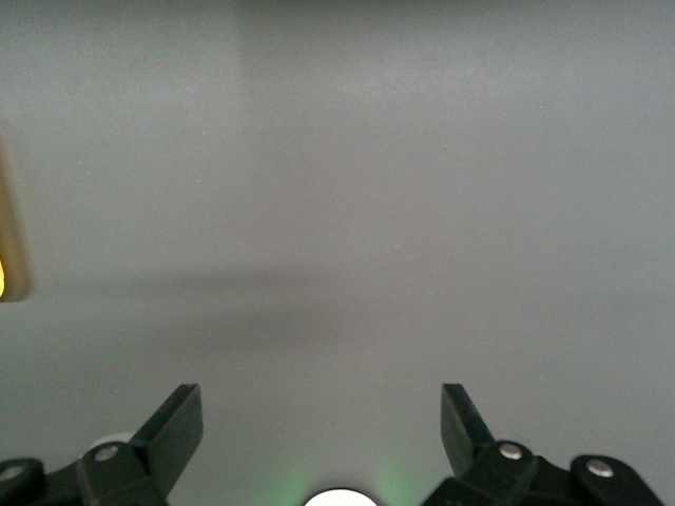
**camera distance: the surface at (287, 264) less than the surface at (365, 20)? True or false?**
False

**camera distance: the surface at (322, 97) less than the surface at (620, 374)? True or false?**
True

**I'd like the distance from the camera to the surface at (1, 117). Reply in plain English.**
It's 21.5 in away.

**Along the viewing direction, how far away is the surface at (300, 354)? Reply in plain English.**
Somewhere near 24.9 in.

**Estimate the distance that separates the surface at (322, 97) and the surface at (287, 264). Reply in plain English.**
Roughly 9.2 in in a straight line.

**Work out how far the surface at (70, 70) is from the camera's viewpoint. Reply in plain English.**
I'd say 20.8 in.

